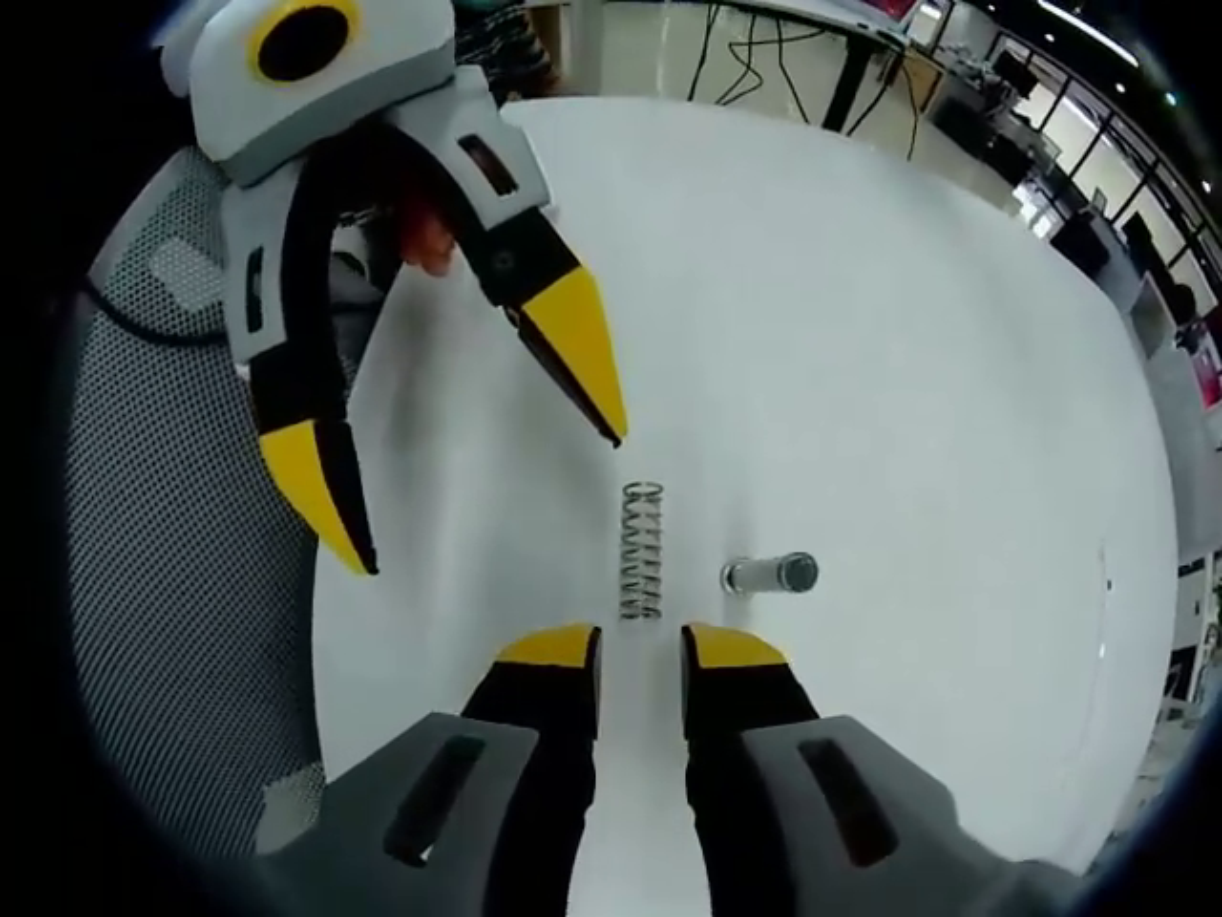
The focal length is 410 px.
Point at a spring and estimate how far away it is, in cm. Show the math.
Pixel: (642, 495)
Opposite edges: (639, 618), (643, 482)
Size in the image = √((643 - 639)² + (618 - 482)²) = 136 px
True size ≈ 5.4 cm
Distance from the camera = focal length · true size / size in the image = 410 · 5.4 / 136 = 16.3 cm
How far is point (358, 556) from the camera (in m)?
0.092
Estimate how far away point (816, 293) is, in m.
0.205
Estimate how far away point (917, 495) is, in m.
0.165
